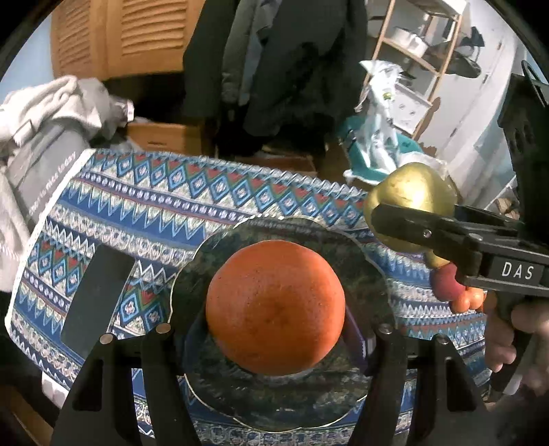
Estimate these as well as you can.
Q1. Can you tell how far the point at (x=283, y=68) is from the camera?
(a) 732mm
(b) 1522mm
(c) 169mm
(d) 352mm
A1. (d)

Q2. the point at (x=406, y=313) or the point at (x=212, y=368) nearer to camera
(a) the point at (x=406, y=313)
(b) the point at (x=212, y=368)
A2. (b)

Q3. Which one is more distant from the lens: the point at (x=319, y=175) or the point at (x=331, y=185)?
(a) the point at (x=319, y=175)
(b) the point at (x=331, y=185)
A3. (a)

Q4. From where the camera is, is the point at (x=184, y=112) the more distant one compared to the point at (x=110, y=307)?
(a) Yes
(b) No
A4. (a)

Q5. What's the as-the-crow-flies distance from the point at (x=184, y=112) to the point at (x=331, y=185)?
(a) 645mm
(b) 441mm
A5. (b)

